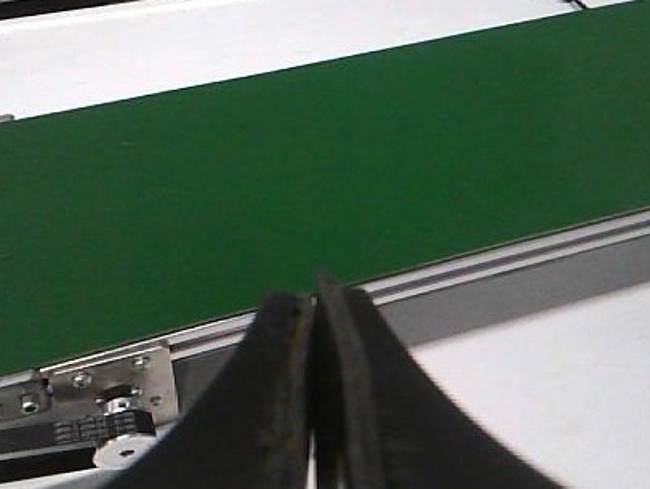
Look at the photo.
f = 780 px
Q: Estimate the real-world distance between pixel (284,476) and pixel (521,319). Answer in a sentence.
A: Pixel (284,476) and pixel (521,319) sit about 14.7 in from each other.
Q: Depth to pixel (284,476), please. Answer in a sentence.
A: Pixel (284,476) sits 2.9 in from the camera.
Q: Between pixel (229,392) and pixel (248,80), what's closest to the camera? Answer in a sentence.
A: Comparing pixel (229,392) and pixel (248,80), the smaller distance from the camera belongs to pixel (229,392).
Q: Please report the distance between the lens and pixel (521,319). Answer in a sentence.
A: The depth of pixel (521,319) is 16.9 in.
